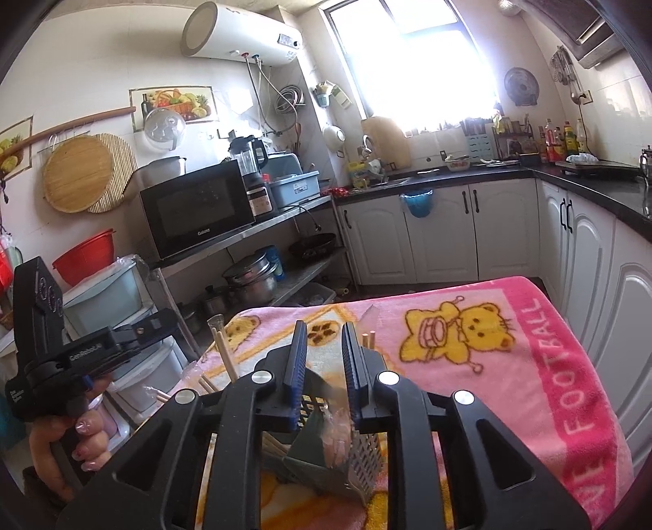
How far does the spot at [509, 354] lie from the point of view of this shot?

29.2cm.

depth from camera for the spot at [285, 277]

136.6cm, roughly.

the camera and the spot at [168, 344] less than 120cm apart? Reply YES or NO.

YES

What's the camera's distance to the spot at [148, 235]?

71.5cm, roughly.

